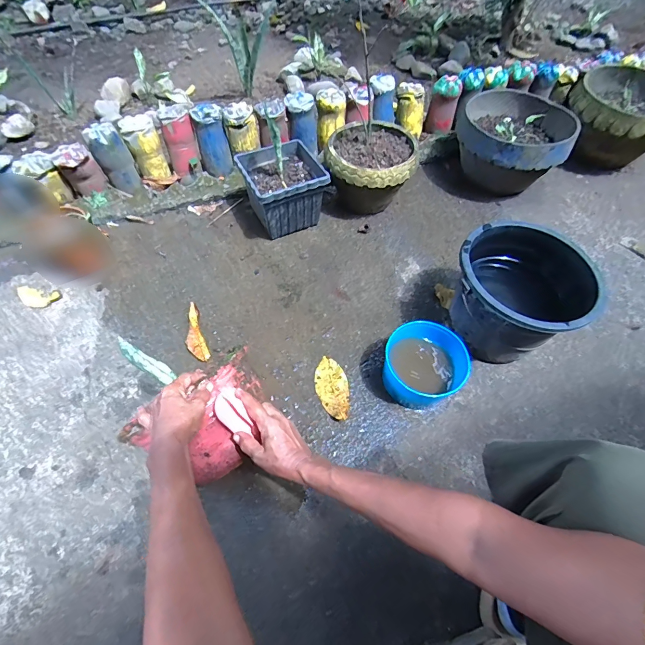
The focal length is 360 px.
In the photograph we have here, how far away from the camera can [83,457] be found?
70.0 cm

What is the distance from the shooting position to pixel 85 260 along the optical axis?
981 mm

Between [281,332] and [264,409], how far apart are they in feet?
1.143

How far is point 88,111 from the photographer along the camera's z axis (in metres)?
1.424

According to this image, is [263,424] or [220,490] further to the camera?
[220,490]

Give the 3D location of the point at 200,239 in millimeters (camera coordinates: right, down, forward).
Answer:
(-343, -233, 1017)

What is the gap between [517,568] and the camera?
0.962 feet

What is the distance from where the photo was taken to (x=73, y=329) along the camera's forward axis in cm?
85.5

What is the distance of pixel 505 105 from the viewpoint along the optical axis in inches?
45.76

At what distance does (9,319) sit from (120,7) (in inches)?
79.46

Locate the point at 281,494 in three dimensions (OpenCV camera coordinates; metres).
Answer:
(-0.076, 0.317, 0.669)

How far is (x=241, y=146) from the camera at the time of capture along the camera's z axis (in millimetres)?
1099

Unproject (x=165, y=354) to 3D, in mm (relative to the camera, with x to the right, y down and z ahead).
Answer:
(-358, 73, 827)

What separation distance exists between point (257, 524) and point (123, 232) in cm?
85.9

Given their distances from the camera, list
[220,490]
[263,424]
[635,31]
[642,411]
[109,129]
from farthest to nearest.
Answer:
[635,31] → [109,129] → [642,411] → [220,490] → [263,424]

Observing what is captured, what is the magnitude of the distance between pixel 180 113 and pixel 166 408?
935 millimetres

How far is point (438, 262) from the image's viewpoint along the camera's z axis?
0.997 metres

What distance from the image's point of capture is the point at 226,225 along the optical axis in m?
1.053

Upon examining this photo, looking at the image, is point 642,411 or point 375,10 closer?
point 642,411

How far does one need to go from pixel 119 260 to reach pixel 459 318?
876 mm

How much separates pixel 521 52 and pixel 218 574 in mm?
2321

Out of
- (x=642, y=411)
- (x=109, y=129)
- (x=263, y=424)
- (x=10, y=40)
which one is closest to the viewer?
(x=263, y=424)

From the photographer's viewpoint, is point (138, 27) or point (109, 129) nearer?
point (109, 129)
